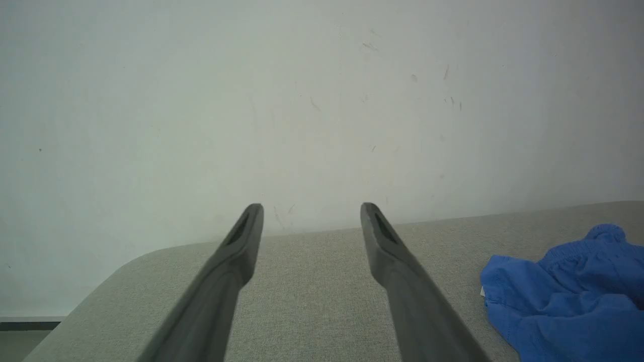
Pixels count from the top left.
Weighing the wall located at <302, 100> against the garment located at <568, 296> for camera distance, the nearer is the garment.
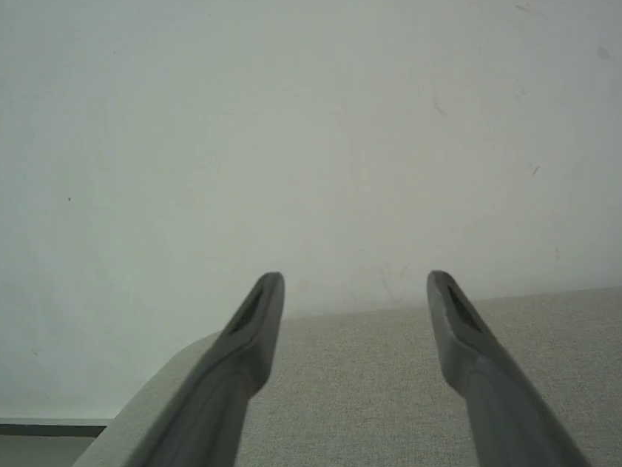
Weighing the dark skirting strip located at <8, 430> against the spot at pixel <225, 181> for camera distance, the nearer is the spot at pixel <225, 181>.
